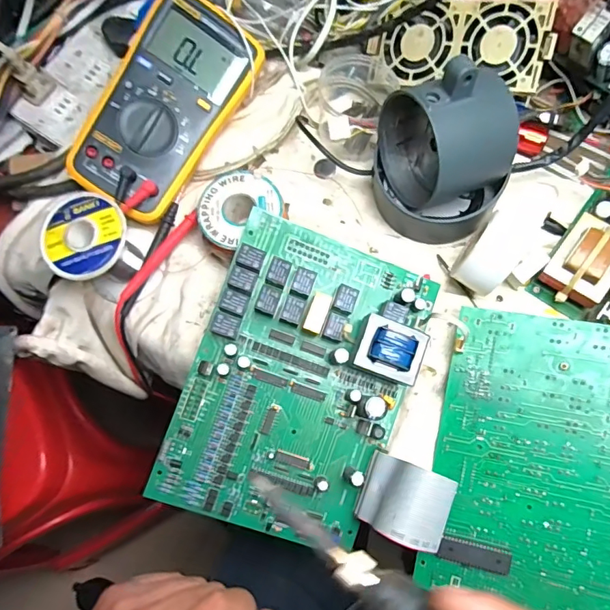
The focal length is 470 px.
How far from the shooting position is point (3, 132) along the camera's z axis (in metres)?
0.479

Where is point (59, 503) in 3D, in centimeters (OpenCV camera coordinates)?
(-32.4, 26.6, 62.5)

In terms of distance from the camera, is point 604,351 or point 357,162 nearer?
point 604,351

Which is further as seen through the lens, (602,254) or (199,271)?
(199,271)

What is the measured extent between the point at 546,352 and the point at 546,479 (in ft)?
0.306

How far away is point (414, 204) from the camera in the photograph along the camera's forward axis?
394mm

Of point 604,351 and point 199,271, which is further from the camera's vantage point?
point 199,271

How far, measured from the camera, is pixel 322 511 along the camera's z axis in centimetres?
34.4

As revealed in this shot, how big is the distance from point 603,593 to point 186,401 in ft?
1.070

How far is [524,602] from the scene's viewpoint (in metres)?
0.304

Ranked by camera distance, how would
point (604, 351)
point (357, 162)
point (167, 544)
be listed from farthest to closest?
1. point (167, 544)
2. point (357, 162)
3. point (604, 351)

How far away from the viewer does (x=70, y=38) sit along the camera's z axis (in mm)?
493

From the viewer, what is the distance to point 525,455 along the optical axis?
32.6cm

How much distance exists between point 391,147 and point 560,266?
162mm

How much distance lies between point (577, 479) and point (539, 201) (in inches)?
9.02

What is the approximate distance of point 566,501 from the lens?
1.021 ft

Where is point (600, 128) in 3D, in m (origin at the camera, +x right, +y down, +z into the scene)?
(0.262, -0.153, 0.426)

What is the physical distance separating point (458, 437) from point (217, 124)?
32.3 centimetres

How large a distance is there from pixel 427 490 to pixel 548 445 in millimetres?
102

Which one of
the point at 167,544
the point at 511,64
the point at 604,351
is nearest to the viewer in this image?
the point at 604,351

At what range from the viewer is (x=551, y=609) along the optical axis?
0.298 meters

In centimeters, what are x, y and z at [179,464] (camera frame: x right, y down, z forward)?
(-9.1, 11.7, 34.0)

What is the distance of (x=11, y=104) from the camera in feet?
1.567
